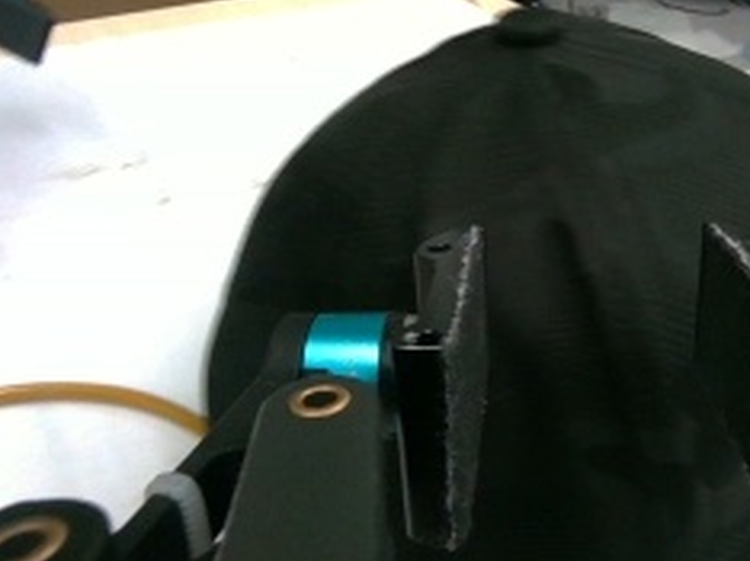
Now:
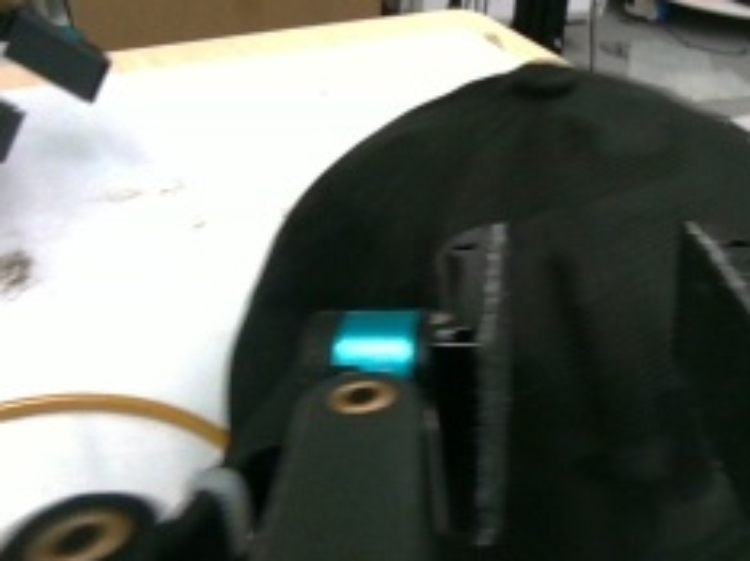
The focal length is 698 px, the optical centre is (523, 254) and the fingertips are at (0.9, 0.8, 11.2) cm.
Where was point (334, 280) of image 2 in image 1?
[313, 265]
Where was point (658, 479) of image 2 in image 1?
[679, 465]
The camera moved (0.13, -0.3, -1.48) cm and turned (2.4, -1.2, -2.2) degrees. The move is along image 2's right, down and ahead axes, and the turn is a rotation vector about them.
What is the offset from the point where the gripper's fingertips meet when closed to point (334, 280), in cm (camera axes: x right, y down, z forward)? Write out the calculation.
Match in image 1: (313, 265)
Lens distortion: small
With the camera's turn undone = (313, 265) rotated by (-2.4, 1.2, 2.2) degrees = (328, 286)
Shift in x = 328 - 334 = -6 px, too small to triangulate
Depth: about 15.8 cm
Right of the camera = (x - centre x) * depth / focal length = (334 - 523) * 15.8 / 698 = -4.3 cm
Down from the camera = (y - centre y) * depth / focal length = (280 - 254) * 15.8 / 698 = 0.6 cm
Offset = (right, down, depth) - fingertips = (-4.3, 0.6, 15.8) - (0.9, 0.8, 11.2) = (-5.2, -0.2, 4.6) cm
Between the fingers? no
